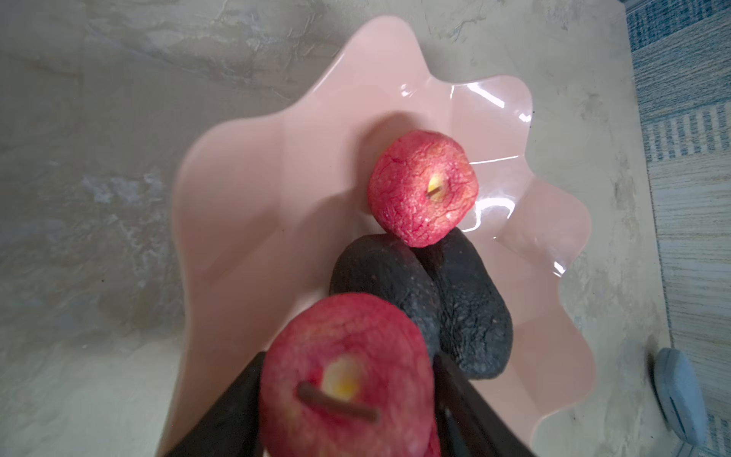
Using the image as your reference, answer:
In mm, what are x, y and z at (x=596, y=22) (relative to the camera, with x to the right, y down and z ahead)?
(363, -274, 378)

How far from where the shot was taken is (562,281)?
0.29 meters

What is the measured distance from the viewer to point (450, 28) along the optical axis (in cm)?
23.0

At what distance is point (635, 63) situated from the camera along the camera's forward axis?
1.575 feet

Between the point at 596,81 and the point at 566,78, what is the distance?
90 mm

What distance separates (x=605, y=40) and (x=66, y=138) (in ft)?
2.05

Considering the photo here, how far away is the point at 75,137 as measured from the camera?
0.11 m

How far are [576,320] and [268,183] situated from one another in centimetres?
38.0

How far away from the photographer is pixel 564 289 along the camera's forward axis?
29.3cm

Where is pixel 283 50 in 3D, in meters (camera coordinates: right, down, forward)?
(-0.042, -0.098, 0.158)

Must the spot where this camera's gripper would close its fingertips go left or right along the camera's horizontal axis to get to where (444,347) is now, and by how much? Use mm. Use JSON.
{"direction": "right", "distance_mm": 53}

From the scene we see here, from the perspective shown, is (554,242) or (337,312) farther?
(554,242)

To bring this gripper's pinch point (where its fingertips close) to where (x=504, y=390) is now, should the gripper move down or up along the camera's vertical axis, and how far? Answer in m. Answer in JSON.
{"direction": "down", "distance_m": 0.058}

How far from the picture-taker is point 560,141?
308mm

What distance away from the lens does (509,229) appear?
0.19 meters

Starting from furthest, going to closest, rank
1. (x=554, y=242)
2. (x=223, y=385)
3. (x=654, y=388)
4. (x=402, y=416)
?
(x=654, y=388)
(x=554, y=242)
(x=223, y=385)
(x=402, y=416)

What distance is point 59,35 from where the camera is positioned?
0.368 feet

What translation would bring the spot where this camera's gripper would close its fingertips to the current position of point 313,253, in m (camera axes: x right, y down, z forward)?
(-0.021, -0.034, 0.049)

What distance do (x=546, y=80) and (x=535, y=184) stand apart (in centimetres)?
20.5

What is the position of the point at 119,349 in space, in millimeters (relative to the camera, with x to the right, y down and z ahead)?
(-105, 54, 115)

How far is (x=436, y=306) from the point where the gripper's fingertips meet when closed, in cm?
5.3

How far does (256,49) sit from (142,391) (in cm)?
17.6

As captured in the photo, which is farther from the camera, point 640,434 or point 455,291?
point 640,434

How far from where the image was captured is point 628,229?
386 mm

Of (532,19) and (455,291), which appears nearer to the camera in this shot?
(455,291)

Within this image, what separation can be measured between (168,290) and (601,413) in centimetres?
47.7

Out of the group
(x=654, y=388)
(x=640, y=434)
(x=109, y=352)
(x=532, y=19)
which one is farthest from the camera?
(x=654, y=388)
